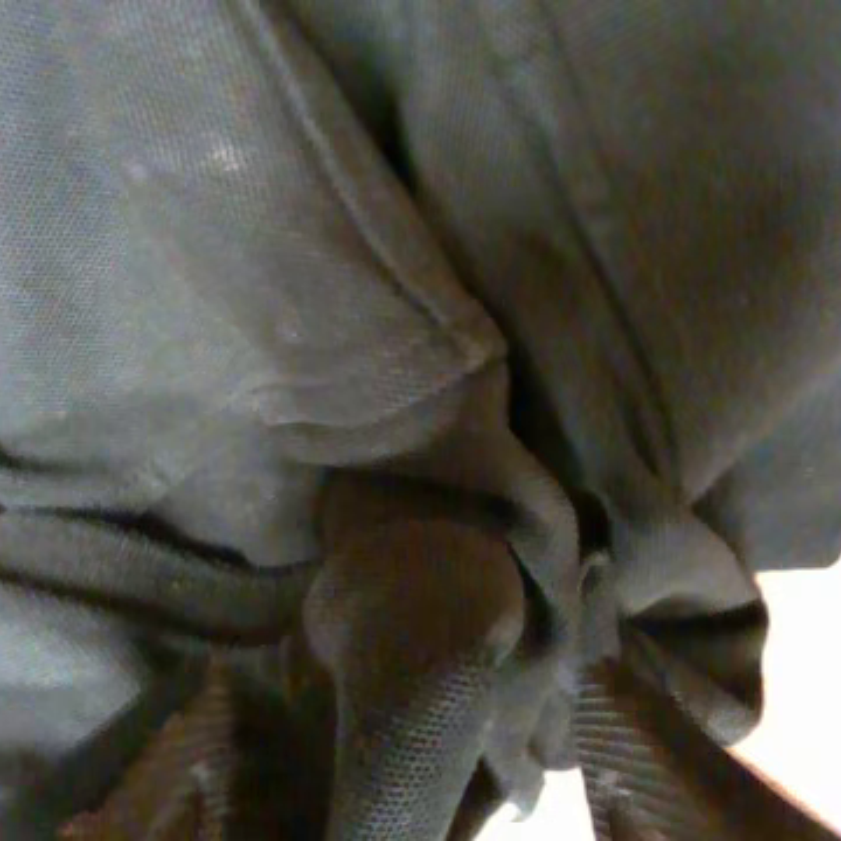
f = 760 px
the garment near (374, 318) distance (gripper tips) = 2.0 inches
